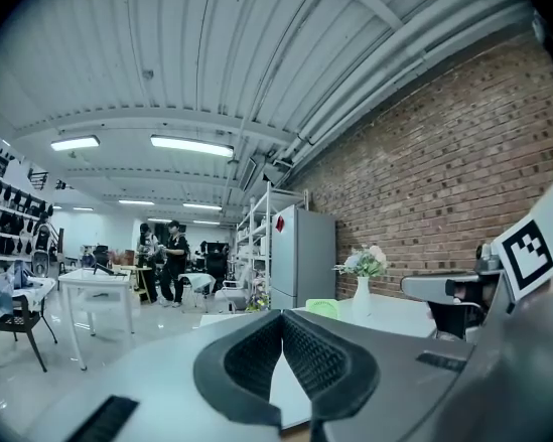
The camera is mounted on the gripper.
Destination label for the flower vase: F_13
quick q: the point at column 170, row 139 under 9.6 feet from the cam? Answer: Yes
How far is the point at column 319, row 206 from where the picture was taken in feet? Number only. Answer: 6.4
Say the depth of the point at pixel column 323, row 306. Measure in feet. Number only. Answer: 1.7
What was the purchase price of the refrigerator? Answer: The price of the refrigerator cannot be determined from the photo.
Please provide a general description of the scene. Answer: The photo shows a spacious indoor area with a white ribbed ceiling, a glossy floor and a brick wall on the right. A gripper with dark textured fingers is in the foreground, with a refrigerator, white shelving and a vase of flowers on a table beyond it. Two people in dark clothing stand in the background, among tables and chairs.
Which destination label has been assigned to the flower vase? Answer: The flower vase has been assigned the destination label F_13.
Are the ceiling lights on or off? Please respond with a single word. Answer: On
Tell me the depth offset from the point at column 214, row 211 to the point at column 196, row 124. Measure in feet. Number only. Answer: -8.0
